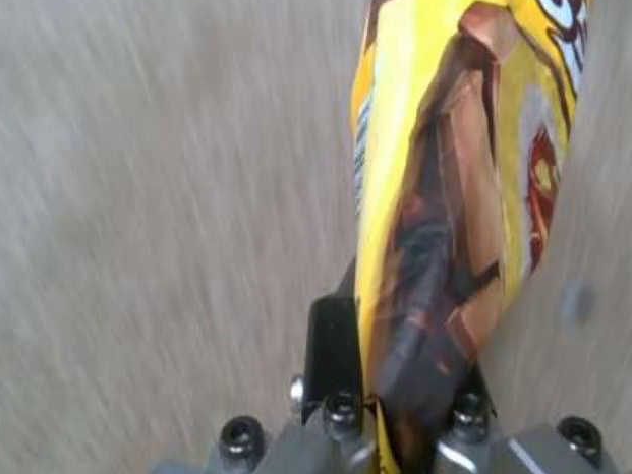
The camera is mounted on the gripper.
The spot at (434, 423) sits 10.1 centimeters from the camera.
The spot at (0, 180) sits 20.6 centimeters from the camera.
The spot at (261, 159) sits 20.0 centimeters from the camera.
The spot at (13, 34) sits 22.5 centimeters from the camera.
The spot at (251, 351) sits 17.9 centimeters from the camera.
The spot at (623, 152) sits 19.0 centimeters from the camera.
